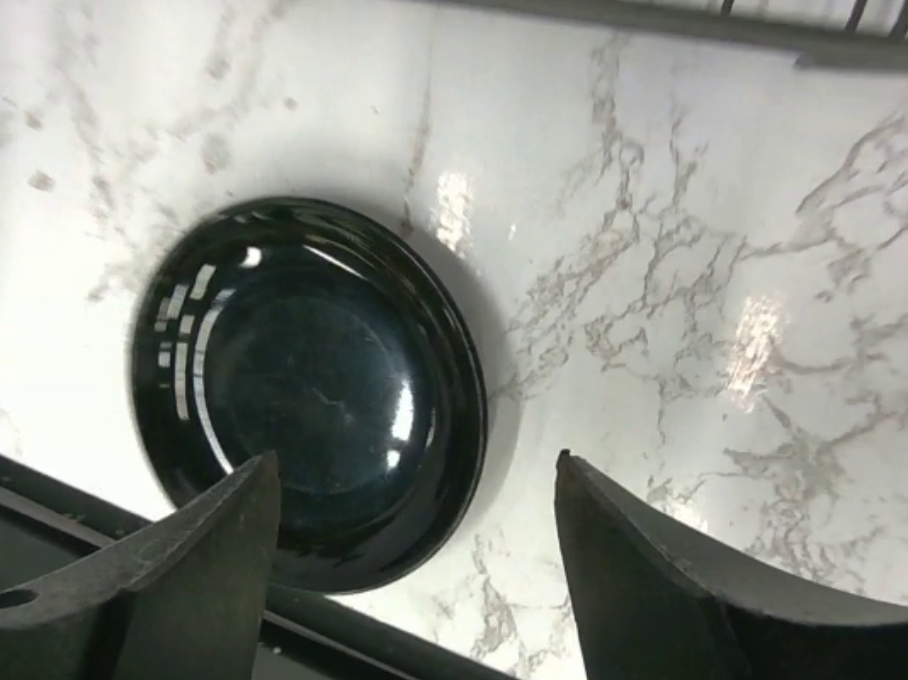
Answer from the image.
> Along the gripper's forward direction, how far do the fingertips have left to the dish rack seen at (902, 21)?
It's 10.5 cm.
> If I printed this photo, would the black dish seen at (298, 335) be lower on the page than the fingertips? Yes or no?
No.
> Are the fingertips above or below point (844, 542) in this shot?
In the shot, the fingertips are above point (844, 542).
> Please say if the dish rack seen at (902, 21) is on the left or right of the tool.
Right for the dish rack seen at (902, 21).
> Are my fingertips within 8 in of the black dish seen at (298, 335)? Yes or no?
Yes.
